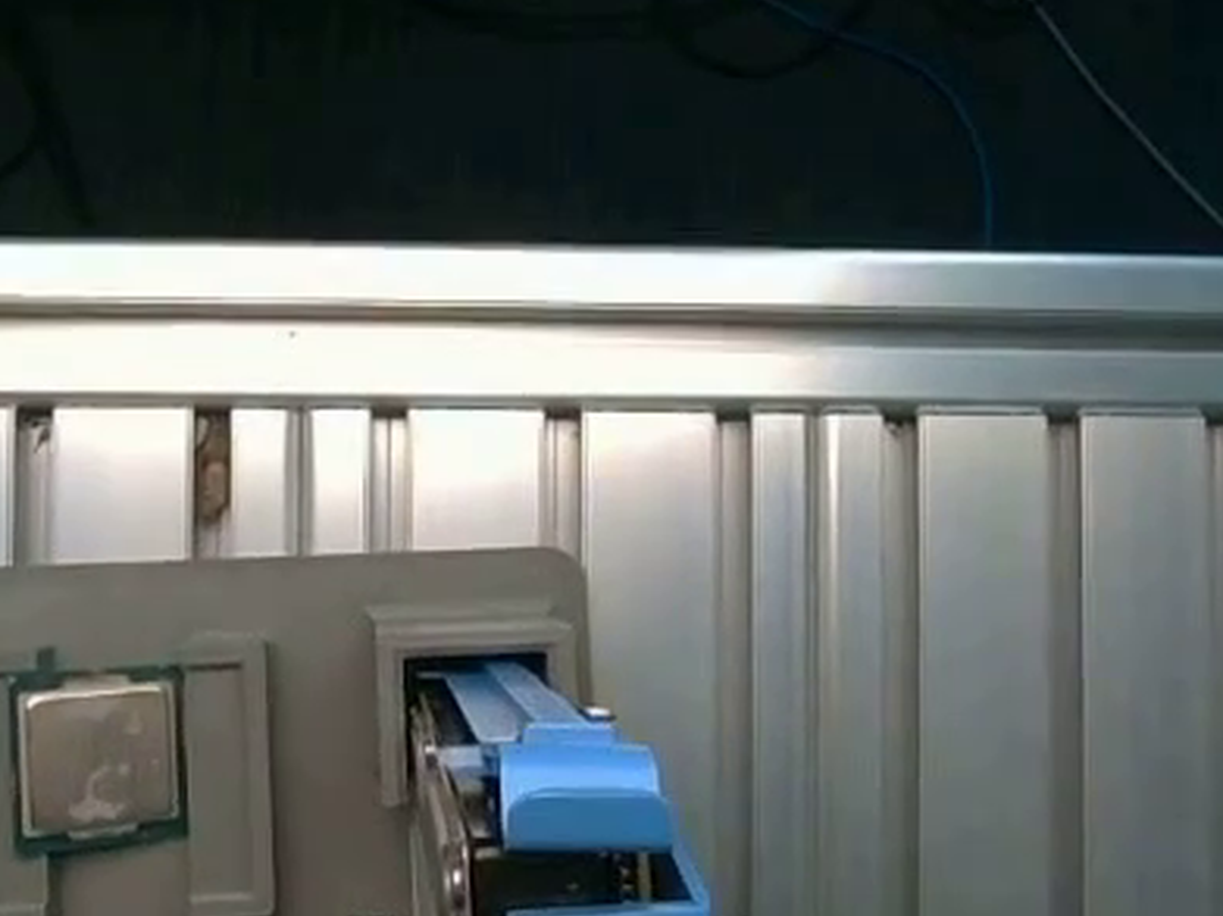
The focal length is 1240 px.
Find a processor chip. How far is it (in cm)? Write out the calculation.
Position in the image: (92, 736)
Opposite edges: (93, 676), (101, 844)
Apparent size = √((101 − 93)² + (844 − 676)²) = 168 px
Real size ≈ 3.6 cm
Depth = focal length × real size ÷ apparent size = 1240 × 3.6 ÷ 168 = 26.6 cm
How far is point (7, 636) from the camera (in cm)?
26.6
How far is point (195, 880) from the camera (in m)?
0.26
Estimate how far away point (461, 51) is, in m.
1.13
